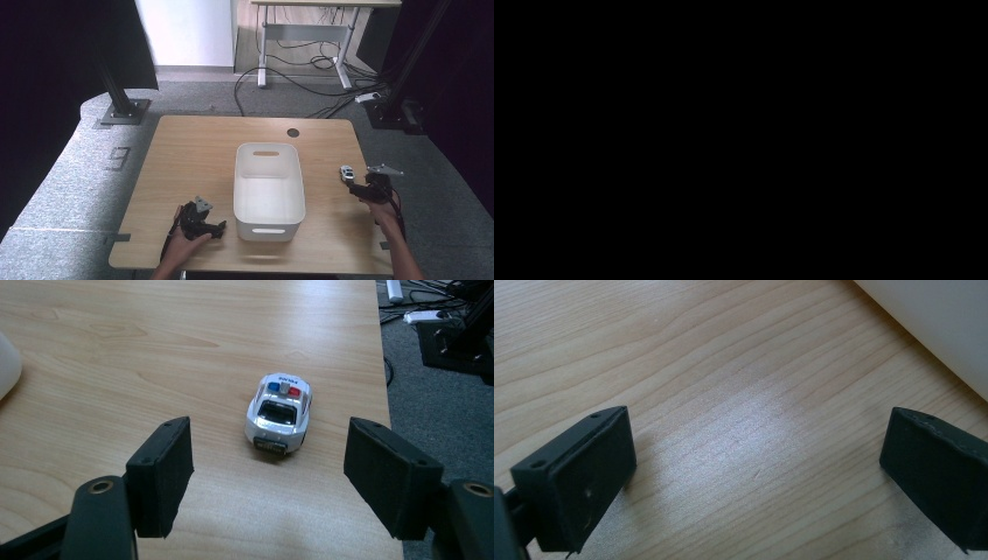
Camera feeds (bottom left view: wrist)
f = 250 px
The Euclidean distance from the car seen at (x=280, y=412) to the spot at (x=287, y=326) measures 13.1 cm.
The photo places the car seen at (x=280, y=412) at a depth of 16.1 cm.
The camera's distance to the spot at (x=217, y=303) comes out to 27.5 cm.
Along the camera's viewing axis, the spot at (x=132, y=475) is 6.8 cm out.
